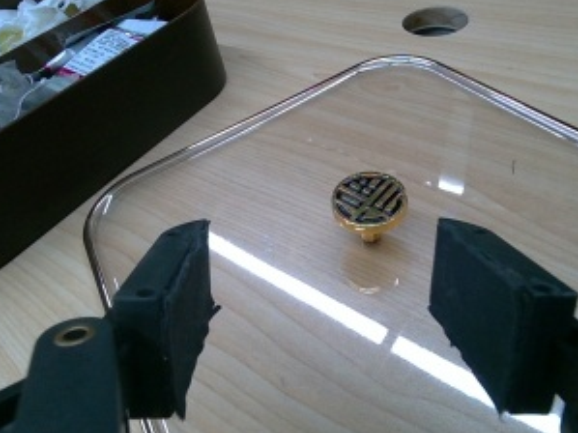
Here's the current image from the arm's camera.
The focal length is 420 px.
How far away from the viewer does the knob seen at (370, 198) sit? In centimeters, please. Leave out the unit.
18.3
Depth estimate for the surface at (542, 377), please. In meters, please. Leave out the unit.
0.072
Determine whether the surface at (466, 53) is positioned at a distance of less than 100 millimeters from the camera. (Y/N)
N.
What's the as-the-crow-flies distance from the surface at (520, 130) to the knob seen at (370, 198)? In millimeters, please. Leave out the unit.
116
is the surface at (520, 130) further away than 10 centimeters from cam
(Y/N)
Y.
